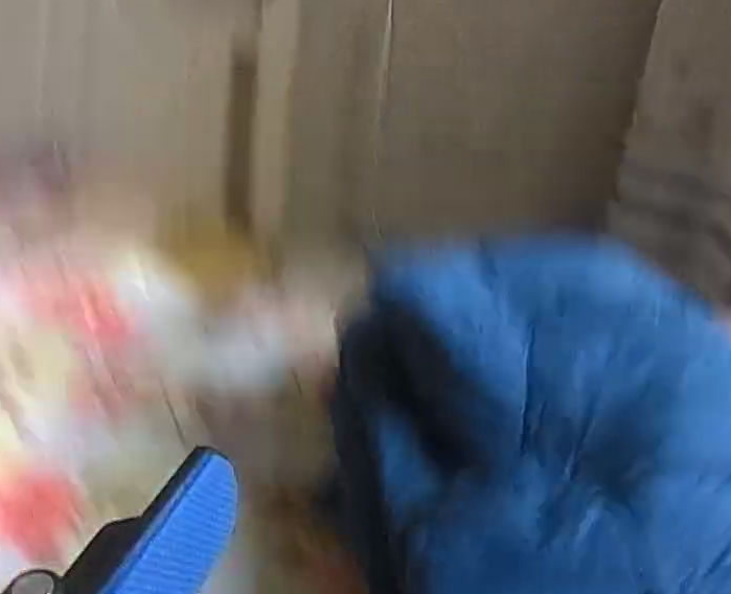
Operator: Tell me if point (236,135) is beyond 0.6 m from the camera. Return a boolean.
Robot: True
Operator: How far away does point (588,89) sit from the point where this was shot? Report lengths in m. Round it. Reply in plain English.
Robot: From where the picture was taken, point (588,89) is about 1.2 m away.
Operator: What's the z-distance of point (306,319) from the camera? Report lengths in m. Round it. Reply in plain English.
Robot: The picture puts point (306,319) at a depth of 0.6 m.
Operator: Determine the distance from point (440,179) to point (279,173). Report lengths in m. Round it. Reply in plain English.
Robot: The Euclidean distance from point (440,179) to point (279,173) measures 0.3 m.
